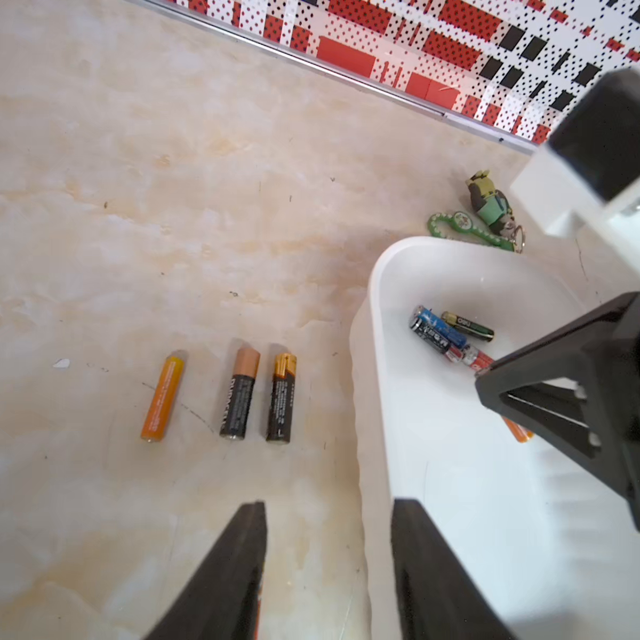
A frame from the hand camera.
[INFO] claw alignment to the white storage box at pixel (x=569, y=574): 15.8 centimeters right, 15.8 centimeters down.
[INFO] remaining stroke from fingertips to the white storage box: 7.5 centimeters.
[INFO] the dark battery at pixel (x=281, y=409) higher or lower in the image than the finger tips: Higher.
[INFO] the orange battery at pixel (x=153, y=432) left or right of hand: Left.
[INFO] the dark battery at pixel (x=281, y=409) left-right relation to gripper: Left.
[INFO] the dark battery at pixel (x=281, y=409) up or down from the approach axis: Down.
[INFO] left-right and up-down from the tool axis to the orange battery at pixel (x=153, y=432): 9.0 centimeters left, 4.6 centimeters down.
